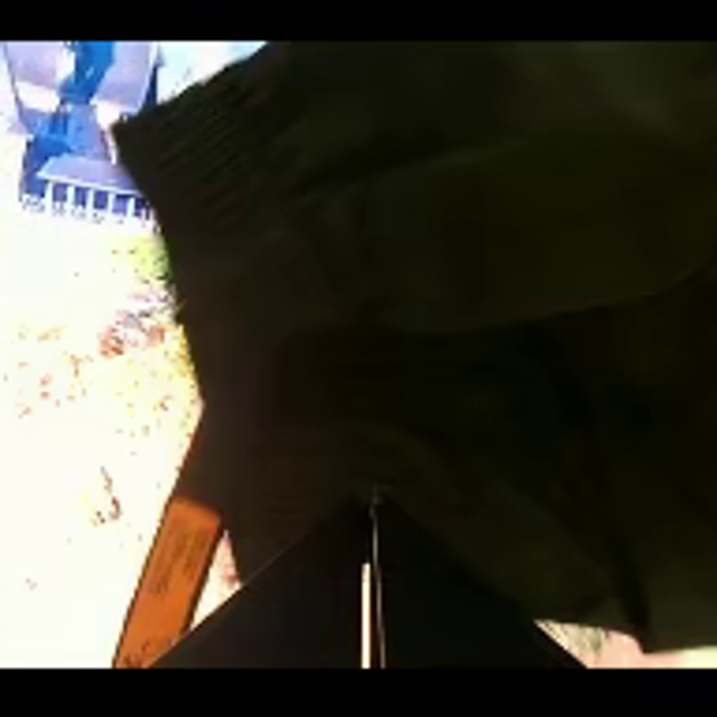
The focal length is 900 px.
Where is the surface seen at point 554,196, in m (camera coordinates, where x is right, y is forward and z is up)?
(0.070, 0.321, 0.058)

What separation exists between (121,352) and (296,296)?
0.235ft

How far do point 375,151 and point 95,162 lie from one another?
0.372 feet

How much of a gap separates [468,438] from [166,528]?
0.129 metres

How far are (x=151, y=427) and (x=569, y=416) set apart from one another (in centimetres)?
18.2

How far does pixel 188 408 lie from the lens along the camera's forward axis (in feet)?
1.156

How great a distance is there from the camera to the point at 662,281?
0.325 m

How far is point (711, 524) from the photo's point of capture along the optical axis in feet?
1.342

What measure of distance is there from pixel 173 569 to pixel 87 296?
0.362ft

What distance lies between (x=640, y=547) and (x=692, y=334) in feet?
0.318

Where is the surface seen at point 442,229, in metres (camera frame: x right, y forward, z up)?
(0.031, 0.332, 0.048)

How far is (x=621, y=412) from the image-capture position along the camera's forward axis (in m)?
0.407

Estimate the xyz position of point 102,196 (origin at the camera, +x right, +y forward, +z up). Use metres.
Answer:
(-0.103, 0.358, 0.065)

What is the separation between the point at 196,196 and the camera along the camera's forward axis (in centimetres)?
36.3

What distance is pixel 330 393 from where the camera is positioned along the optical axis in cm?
36.1

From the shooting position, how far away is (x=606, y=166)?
0.316 m

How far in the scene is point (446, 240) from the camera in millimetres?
332

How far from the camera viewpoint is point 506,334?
393 mm
